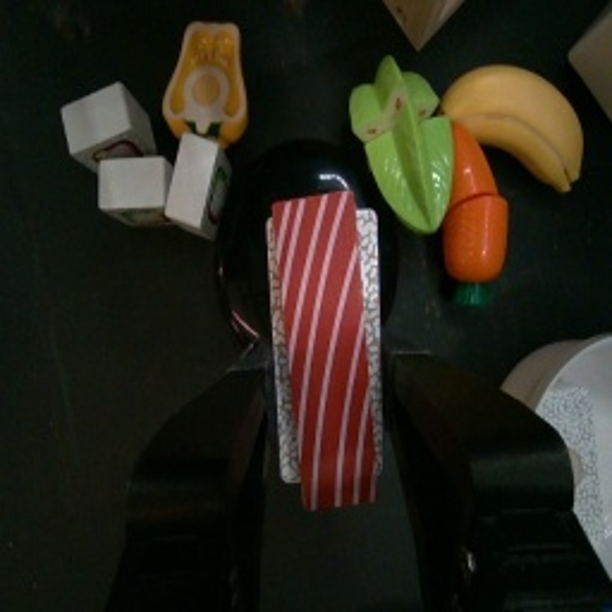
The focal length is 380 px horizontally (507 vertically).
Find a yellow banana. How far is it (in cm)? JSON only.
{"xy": [519, 115], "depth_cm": 21.9}
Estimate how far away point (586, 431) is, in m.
0.230
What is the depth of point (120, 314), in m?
0.242
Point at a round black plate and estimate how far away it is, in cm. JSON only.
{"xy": [307, 182], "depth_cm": 23.0}
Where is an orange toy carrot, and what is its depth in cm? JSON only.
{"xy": [476, 233], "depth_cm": 20.9}
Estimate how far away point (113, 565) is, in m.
0.234
